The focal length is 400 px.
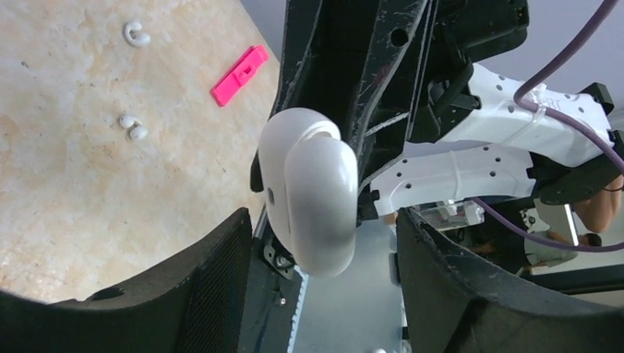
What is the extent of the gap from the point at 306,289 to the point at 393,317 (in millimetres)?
358

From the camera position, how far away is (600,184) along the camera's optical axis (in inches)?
16.53

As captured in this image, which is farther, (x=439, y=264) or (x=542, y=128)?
(x=542, y=128)

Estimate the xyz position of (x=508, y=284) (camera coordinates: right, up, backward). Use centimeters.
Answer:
(4.2, -2.3, -8.3)

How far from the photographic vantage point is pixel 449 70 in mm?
289

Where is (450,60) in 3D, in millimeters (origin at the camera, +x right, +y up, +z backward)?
(99, 82, -277)

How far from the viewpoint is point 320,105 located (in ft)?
0.642

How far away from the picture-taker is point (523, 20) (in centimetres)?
24.1

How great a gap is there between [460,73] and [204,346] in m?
0.266

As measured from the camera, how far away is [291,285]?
1.860 ft

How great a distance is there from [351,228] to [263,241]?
41.7cm

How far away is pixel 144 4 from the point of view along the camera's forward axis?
0.460 meters

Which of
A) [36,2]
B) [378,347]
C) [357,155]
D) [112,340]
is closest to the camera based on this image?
[112,340]

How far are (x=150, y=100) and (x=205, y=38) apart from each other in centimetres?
15.4

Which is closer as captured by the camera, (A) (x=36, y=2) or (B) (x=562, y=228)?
(A) (x=36, y=2)

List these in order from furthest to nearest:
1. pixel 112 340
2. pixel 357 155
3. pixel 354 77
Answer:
pixel 354 77
pixel 357 155
pixel 112 340

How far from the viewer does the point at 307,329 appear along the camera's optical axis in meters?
0.582

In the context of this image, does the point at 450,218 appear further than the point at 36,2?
Yes

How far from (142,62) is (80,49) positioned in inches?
2.75

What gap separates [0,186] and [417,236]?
0.312m

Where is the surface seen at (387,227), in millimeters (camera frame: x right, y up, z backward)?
(186, -125, -980)

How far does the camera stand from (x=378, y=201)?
502 millimetres

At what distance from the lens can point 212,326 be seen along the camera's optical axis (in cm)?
9.4
